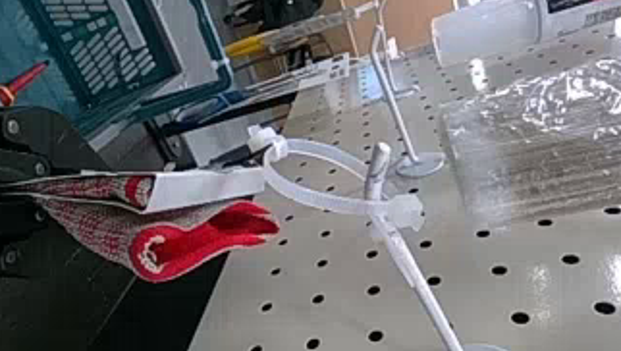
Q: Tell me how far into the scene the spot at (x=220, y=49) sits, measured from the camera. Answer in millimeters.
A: Around 372 mm.
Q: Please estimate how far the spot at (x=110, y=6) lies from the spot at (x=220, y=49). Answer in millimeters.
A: roughly 245 mm
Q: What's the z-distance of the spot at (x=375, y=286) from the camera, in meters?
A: It's 0.226 m away.
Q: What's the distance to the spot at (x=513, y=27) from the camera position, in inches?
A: About 9.6 in.
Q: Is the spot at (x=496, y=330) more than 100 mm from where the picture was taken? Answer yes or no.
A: Yes.
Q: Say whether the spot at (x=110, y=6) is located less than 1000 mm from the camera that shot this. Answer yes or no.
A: Yes.
